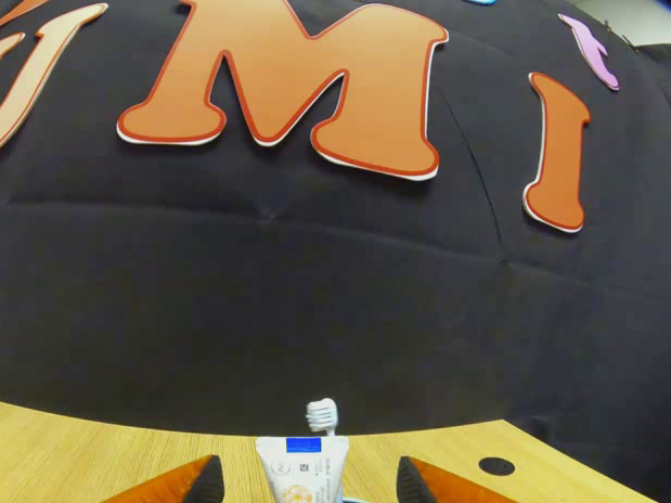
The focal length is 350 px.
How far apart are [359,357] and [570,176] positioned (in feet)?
1.569

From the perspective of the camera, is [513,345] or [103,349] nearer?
[103,349]

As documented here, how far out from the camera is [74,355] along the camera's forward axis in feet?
1.028

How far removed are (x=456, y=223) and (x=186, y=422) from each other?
457 mm

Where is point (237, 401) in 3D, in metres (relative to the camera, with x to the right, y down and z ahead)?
(-0.121, 0.208, 0.379)

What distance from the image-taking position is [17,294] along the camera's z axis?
0.283 meters

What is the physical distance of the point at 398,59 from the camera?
371 mm

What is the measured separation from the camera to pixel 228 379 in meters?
0.373

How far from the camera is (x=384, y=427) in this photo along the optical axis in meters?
0.436

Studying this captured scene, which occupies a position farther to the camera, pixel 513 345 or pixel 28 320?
pixel 513 345

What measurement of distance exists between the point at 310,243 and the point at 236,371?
0.192 m

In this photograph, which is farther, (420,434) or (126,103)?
(420,434)

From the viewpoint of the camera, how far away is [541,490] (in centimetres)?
28.3

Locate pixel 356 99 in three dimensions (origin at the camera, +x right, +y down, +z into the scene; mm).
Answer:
(26, -202, 367)

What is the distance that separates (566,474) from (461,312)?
0.337 meters

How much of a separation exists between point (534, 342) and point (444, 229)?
0.908 ft

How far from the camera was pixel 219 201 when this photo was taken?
0.351 meters

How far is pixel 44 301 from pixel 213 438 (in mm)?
290

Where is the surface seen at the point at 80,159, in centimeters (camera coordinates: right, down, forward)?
(-27.7, -13.3, 30.1)

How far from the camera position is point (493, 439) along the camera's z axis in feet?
1.382

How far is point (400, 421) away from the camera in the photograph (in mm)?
441
